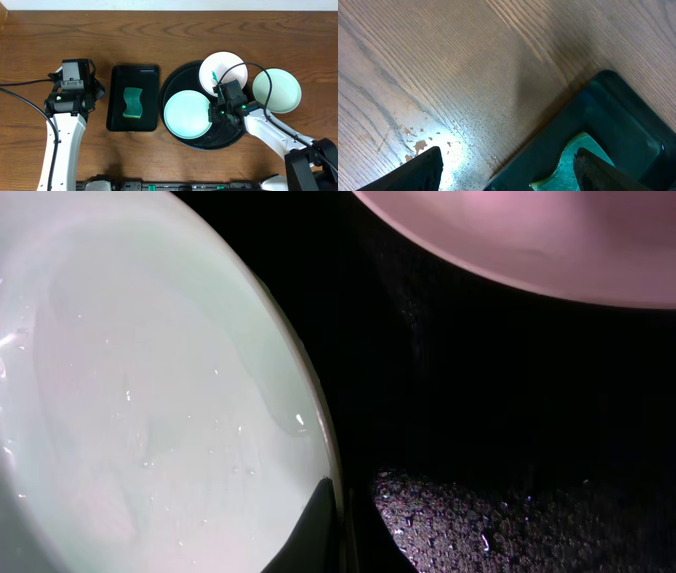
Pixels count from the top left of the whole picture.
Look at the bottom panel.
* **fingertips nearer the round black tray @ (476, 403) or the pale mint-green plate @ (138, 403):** the round black tray
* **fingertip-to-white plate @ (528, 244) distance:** 8.6 cm
